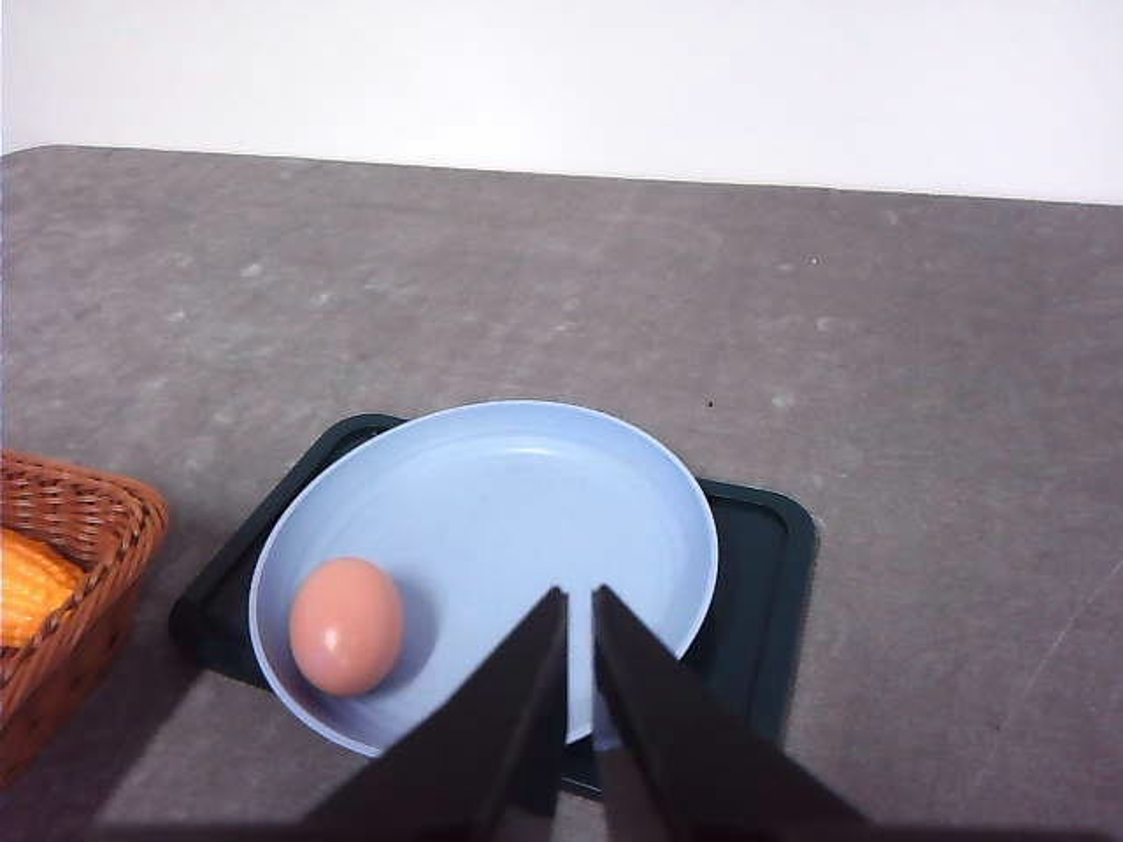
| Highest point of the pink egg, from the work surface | 4.9 cm |
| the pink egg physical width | 4.2 cm |
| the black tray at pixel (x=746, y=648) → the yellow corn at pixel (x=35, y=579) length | 29.3 cm |
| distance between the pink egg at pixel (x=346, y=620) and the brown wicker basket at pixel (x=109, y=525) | 12.5 cm |
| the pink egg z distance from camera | 30.3 cm |
